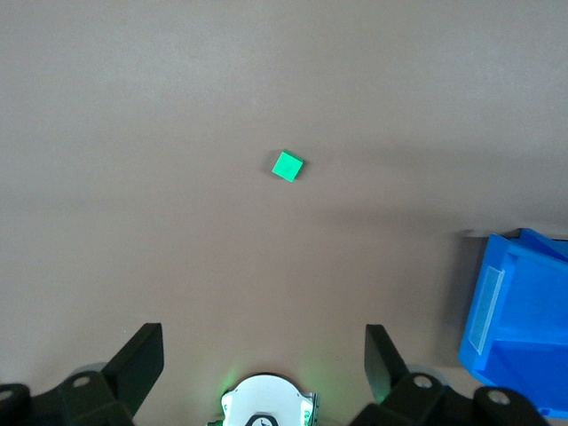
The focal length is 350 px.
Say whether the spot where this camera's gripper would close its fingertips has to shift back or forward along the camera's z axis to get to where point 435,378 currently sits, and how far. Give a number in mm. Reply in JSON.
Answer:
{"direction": "back", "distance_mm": 57}

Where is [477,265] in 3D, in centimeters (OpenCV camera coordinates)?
(32.3, 8.3, 57.7)

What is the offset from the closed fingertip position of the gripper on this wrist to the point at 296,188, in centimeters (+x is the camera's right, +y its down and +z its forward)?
(2.7, -10.8, 39.1)

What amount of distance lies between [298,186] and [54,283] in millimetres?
493

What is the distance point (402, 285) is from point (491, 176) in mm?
226

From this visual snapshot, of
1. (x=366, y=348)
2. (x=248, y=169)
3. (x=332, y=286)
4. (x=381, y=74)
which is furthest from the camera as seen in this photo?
(x=332, y=286)

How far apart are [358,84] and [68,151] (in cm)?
47.3

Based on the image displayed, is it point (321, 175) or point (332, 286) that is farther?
point (332, 286)

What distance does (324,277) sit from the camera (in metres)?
0.601

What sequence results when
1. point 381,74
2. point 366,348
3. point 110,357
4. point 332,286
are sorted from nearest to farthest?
point 366,348 → point 381,74 → point 332,286 → point 110,357

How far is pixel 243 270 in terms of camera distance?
0.607 metres

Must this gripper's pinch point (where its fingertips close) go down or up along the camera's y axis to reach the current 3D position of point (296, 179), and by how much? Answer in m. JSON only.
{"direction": "up", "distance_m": 0.121}

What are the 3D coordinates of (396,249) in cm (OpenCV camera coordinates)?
(18.4, 5.5, 57.7)

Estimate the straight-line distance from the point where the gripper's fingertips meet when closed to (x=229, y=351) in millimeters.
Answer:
546

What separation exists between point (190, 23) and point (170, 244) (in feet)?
1.147

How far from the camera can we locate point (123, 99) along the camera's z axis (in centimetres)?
52.7

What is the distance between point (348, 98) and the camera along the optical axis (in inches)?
20.00

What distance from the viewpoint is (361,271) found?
0.593 metres

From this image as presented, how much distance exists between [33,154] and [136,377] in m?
0.593

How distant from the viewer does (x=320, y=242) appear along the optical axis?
58.2 centimetres

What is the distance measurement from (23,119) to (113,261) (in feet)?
0.884

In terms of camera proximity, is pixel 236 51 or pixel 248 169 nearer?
pixel 236 51

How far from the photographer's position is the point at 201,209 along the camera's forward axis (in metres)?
0.577

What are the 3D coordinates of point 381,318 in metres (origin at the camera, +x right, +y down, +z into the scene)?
(0.170, 0.183, 0.619)

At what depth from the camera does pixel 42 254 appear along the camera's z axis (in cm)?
62.0

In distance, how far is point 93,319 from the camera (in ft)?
2.160

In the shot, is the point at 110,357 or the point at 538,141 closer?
the point at 538,141
